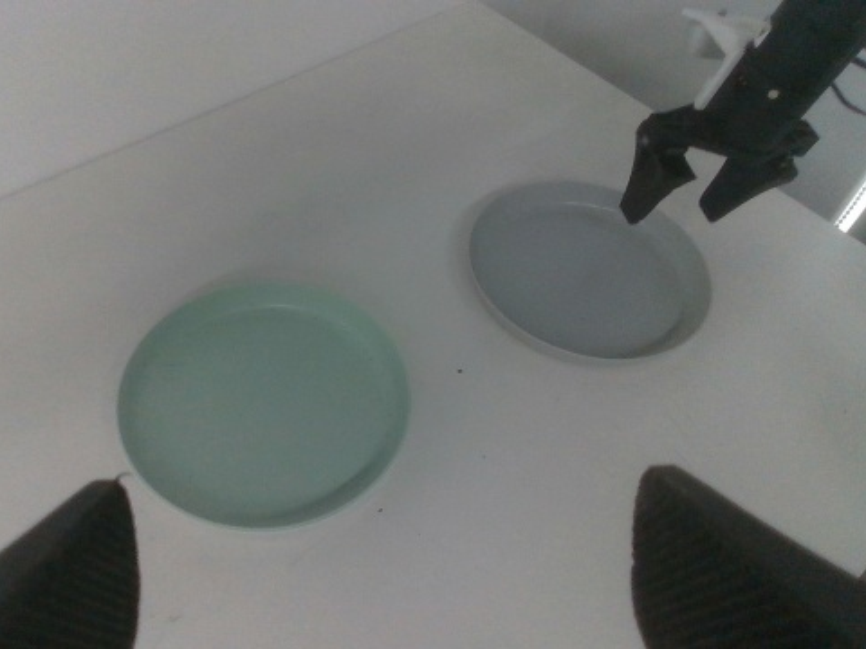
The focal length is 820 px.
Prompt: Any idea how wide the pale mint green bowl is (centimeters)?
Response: 19.1 centimetres.

